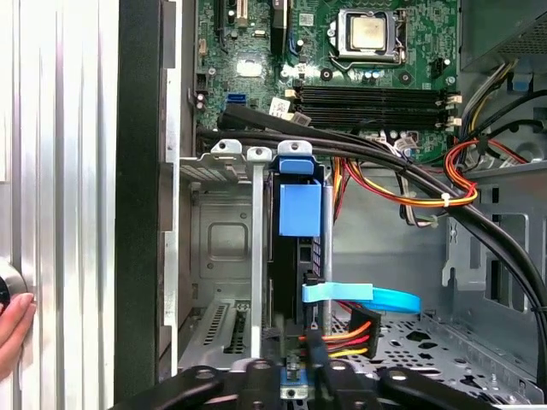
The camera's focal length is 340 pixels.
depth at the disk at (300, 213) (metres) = 0.170
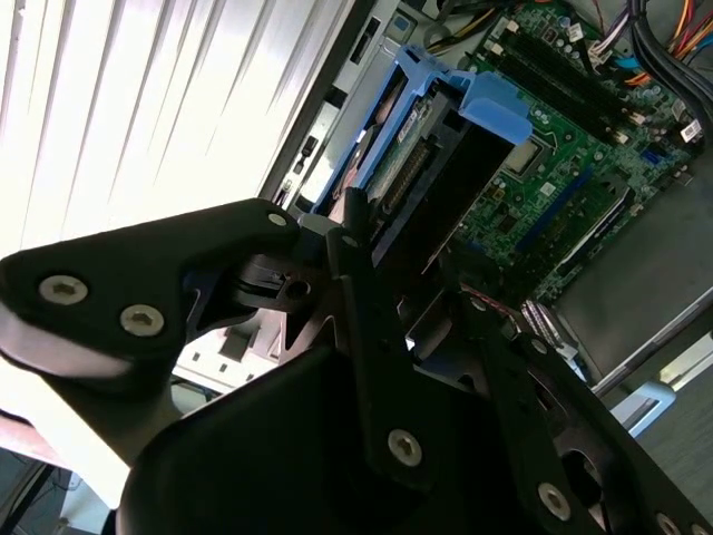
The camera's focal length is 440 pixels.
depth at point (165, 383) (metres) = 0.071
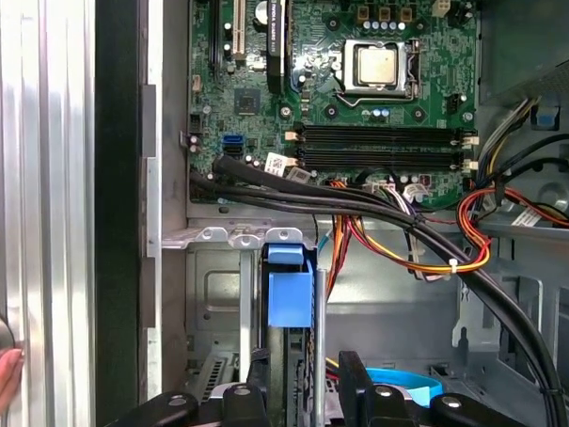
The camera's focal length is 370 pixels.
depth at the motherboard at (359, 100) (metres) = 0.316
